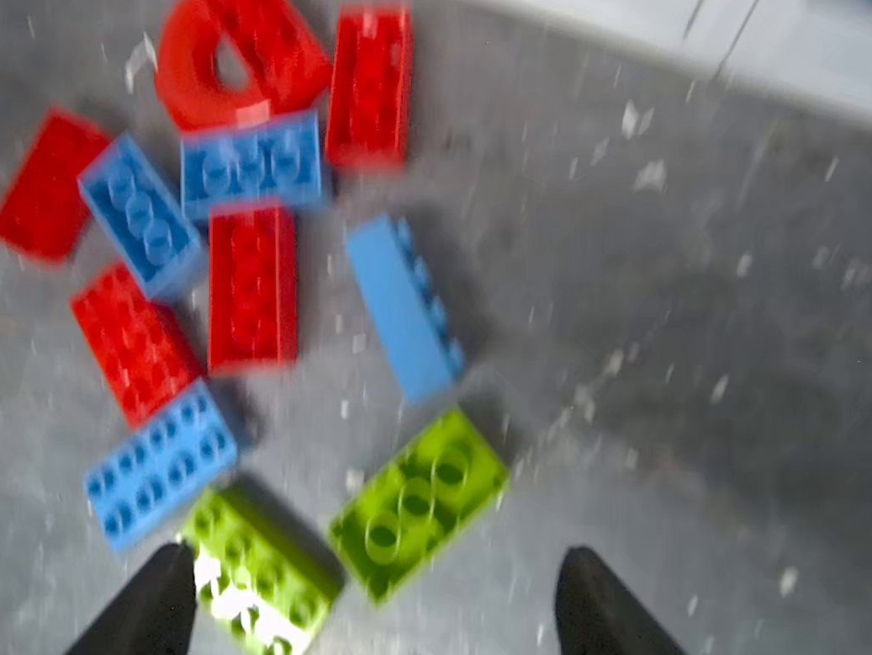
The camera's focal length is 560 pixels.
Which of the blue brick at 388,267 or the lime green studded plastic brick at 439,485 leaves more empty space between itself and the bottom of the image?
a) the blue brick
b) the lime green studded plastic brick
a

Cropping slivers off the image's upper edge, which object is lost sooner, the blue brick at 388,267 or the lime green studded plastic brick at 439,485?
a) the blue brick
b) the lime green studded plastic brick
a

